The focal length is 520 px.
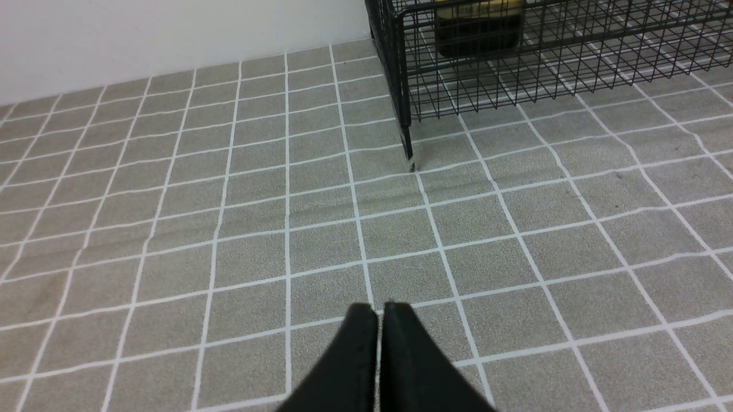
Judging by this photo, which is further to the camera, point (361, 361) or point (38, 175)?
point (38, 175)

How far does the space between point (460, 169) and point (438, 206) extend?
0.135ft

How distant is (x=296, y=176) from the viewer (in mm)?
387

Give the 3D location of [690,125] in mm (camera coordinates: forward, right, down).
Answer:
(369, 229, -62)

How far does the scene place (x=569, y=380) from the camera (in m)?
0.241

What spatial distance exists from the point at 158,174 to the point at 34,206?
95 mm

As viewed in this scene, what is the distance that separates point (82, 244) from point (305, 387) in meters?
0.337

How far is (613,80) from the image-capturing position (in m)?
0.421

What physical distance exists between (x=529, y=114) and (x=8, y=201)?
16.34 inches

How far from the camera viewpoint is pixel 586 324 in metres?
0.262

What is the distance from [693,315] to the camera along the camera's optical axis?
10.12 inches

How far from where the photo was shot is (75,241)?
36.2cm

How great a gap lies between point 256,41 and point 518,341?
0.416m

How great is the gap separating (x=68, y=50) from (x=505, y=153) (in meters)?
0.441

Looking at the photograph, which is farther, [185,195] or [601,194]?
[185,195]

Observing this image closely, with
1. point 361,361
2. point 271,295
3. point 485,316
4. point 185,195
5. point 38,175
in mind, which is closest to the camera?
point 361,361

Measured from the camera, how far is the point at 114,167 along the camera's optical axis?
0.427 metres

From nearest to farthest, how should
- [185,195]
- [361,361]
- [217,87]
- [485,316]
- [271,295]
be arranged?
[361,361]
[485,316]
[271,295]
[185,195]
[217,87]

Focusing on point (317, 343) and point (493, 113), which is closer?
point (317, 343)

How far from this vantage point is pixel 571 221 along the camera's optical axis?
0.315 meters

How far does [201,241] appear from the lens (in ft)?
1.136

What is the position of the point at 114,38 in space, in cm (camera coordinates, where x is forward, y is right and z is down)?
(51.7, -25.2, -17.4)

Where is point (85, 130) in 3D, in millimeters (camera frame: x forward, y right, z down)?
(479, -261, -75)
